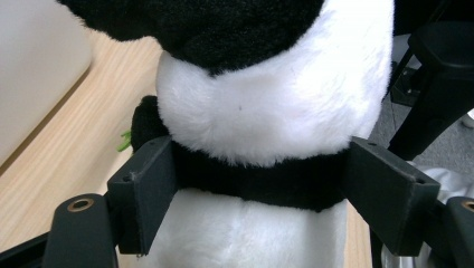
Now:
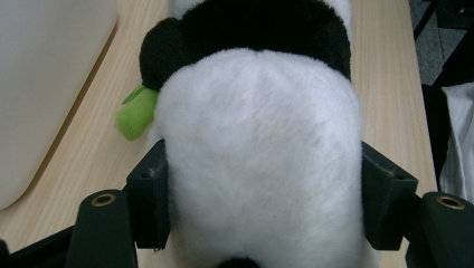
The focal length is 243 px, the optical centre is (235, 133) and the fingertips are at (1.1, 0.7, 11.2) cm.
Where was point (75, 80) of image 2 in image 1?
[29, 119]
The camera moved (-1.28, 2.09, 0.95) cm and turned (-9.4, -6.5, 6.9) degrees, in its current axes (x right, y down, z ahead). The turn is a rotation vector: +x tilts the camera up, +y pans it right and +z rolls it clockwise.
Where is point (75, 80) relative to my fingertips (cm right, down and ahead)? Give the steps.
Match in image 1: (29, 119)
Lens distortion: small
Corrected for the turn = (29, 119) rotated by (9.4, 6.5, -6.9) degrees = (67, 103)
Shift in y = 103 - 80 = 23 px
Pixels from centre = 103 - 133 = -30 px
Depth = (focal length * move down - pixels from centre * move ahead) / shift = (243 * 2.09 - (-30) * 0.95) / 23 = (507.87 - (-28.5)) / 23 = 536.37 / 23 = 23.3 cm
Right of the camera: about -15.6 cm
Down from the camera: about -5.1 cm
From the fingertips = (right, down, depth) - fingertips = (-15.6, -5.1, 23.3) - (1.1, 0.7, 11.2) = (-16.7, -5.8, 12.1) cm
Is that point where the fingertips would close? no
